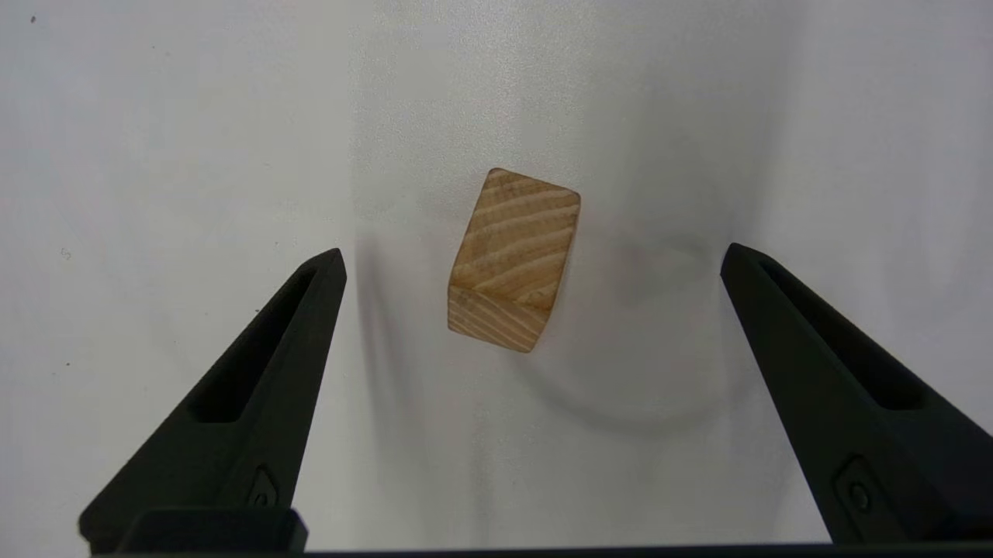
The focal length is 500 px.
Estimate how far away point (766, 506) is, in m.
0.152
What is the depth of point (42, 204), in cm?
15.0
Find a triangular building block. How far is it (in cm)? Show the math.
Location: (511, 259)
Opposite edges: (460, 245), (563, 276)
Size in the image = √((563 − 460)² + (276 − 245)²) = 108 px
True size ≈ 2.6 cm
Distance from the camera = focal length × true size ÷ size in the image = 500 × 2.6 ÷ 108 = 12.0 cm
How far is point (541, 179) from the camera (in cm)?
12.9
